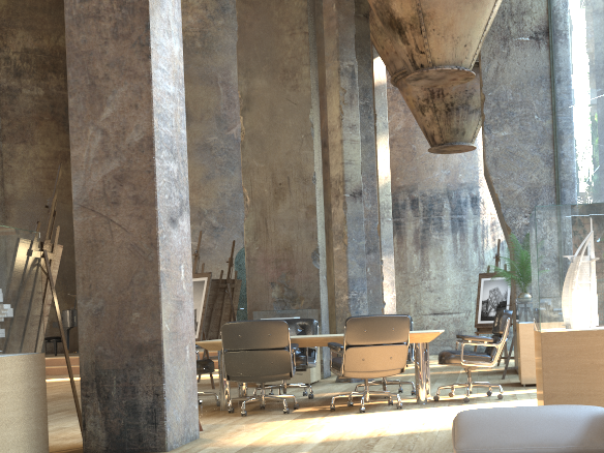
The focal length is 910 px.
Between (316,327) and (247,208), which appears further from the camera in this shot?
(247,208)

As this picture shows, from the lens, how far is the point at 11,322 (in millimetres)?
54749

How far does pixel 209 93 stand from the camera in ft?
68.4

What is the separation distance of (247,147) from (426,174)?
22.5 ft

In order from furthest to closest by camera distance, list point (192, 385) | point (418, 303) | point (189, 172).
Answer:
point (189, 172) → point (418, 303) → point (192, 385)

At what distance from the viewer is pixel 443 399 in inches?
355

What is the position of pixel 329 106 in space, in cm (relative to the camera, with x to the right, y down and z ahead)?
(38, -163, 1262)

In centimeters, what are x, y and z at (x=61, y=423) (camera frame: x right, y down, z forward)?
(-225, 185, 853)

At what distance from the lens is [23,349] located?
52.7 metres

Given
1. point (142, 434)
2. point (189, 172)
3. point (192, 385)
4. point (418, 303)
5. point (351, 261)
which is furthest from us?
point (189, 172)

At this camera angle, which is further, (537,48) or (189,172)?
(189,172)

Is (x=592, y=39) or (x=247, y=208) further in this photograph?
(x=592, y=39)

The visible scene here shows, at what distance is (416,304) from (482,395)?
395 inches

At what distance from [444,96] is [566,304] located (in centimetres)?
1938

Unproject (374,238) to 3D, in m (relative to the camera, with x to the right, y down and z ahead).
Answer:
(1.14, 0.19, 14.17)

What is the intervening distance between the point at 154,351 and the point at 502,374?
7045mm

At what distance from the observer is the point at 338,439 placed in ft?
21.1

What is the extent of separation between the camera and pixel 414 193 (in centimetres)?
1950

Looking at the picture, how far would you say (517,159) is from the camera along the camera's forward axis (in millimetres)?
12282

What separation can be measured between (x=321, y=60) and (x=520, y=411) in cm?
1872

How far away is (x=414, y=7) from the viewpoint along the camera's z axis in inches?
411

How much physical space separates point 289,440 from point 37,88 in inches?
688

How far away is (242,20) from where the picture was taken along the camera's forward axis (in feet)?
45.1
